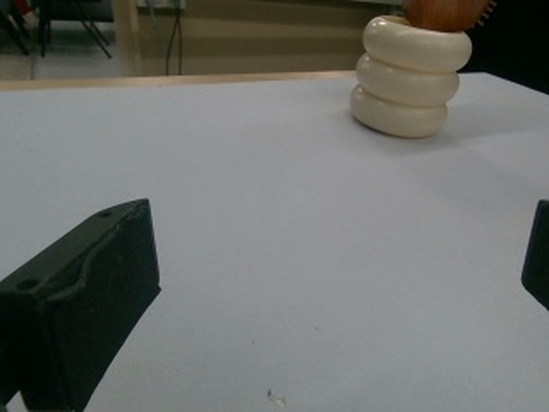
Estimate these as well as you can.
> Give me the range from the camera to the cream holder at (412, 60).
33.5 centimetres from the camera.
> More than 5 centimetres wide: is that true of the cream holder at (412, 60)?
yes
